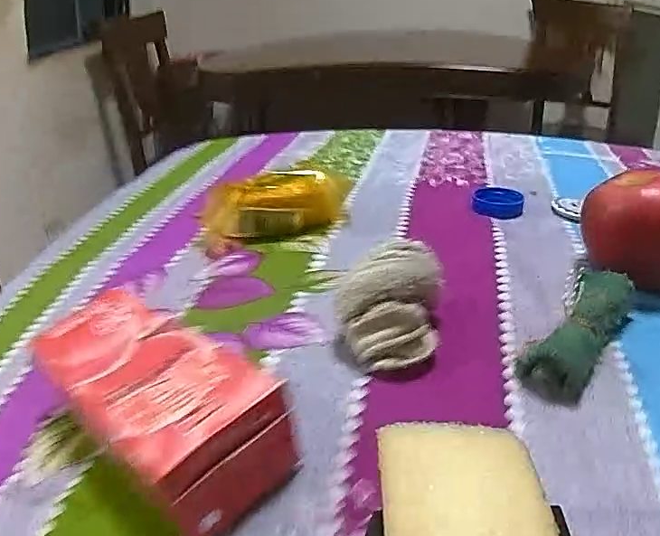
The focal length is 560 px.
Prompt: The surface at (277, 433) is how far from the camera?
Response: Its depth is about 18.1 cm.

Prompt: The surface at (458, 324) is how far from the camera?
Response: Its depth is about 27.3 cm.

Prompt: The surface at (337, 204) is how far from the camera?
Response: Its depth is about 39.5 cm.

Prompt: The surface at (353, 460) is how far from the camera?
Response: Its depth is about 19.8 cm.

